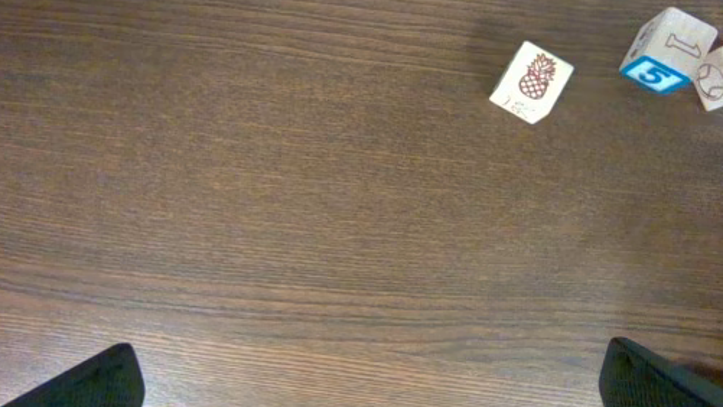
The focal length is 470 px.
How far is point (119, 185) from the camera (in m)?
0.289
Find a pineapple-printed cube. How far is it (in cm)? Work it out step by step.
Pixel: (539, 72)
Edges: (507, 69), (556, 97)
Apparent size = sqrt((556 - 507)^2 + (97 - 69)^2) = 56 px
Real size ≈ 3.0 cm
Distance from the camera = focal length * real size / apparent size = 470 * 3.0 / 56 = 25.2 cm
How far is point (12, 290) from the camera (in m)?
0.288
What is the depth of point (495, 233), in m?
0.278
